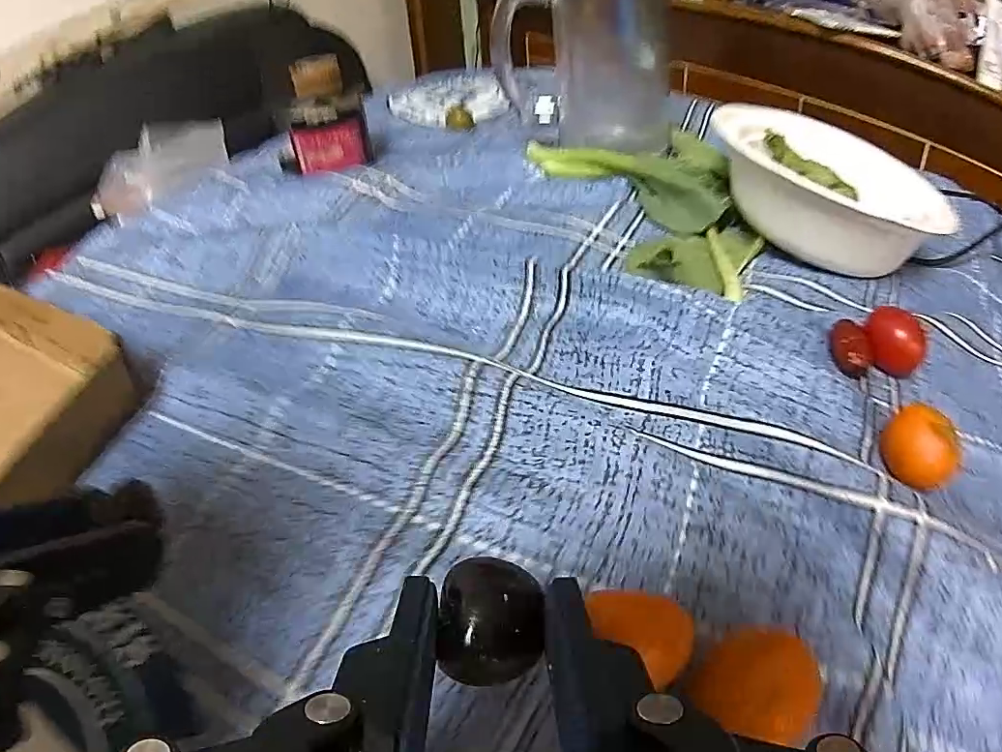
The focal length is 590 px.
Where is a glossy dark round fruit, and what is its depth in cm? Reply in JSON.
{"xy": [490, 634], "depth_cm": 11.3}
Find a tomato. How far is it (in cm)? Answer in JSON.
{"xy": [895, 341], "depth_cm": 21.2}
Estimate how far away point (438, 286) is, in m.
0.274
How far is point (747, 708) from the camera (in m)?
0.118
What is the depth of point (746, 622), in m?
0.154
